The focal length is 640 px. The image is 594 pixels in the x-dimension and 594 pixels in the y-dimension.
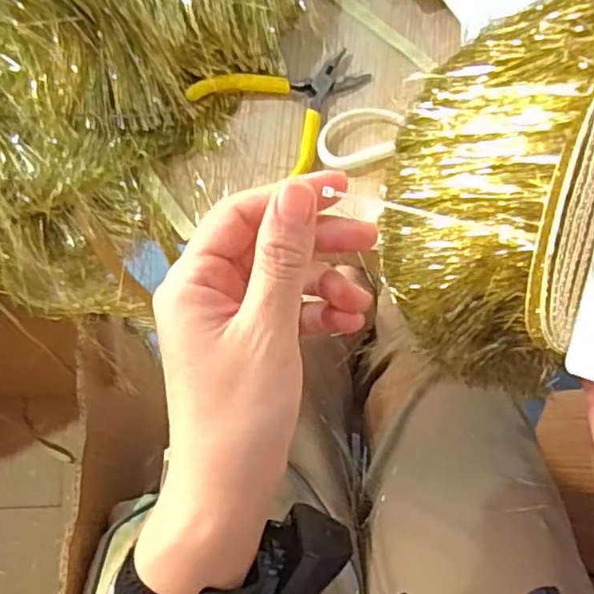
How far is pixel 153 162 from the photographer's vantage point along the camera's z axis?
0.398 meters

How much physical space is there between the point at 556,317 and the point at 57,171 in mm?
281

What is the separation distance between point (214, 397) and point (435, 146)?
0.177 metres

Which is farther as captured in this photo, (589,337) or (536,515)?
(536,515)

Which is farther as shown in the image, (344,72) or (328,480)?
(328,480)

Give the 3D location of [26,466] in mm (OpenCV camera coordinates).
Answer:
(-469, 296, 1071)

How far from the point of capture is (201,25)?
40.1cm

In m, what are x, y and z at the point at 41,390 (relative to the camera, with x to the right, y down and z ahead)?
(-0.445, 0.164, 1.088)

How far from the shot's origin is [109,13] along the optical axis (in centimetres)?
38.3

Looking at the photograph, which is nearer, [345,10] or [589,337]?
[589,337]

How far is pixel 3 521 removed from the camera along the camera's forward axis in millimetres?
1031

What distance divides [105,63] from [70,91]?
0.027 m

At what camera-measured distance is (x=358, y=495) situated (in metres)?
0.573

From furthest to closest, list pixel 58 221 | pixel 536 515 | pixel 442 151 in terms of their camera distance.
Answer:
pixel 536 515 > pixel 58 221 > pixel 442 151

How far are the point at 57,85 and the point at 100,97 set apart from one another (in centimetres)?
2.5

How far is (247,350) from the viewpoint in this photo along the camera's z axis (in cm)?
23.9

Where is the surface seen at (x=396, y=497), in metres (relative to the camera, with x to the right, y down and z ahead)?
(0.084, 0.171, 0.534)

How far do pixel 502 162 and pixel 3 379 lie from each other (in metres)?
0.974

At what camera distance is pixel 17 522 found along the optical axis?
1044 mm

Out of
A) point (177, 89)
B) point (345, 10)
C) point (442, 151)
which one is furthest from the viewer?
point (345, 10)

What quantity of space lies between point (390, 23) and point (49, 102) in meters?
0.242

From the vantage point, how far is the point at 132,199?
383mm

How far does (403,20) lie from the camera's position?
46.6 cm
